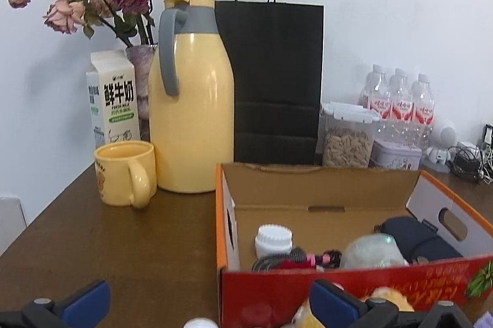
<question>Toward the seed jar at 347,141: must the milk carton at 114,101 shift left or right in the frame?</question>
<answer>right</answer>
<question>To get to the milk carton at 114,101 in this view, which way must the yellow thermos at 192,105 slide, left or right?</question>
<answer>left</answer>
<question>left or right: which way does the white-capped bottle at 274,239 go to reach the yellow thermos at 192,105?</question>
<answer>left</answer>
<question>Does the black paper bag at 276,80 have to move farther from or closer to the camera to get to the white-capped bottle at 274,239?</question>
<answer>closer</answer>
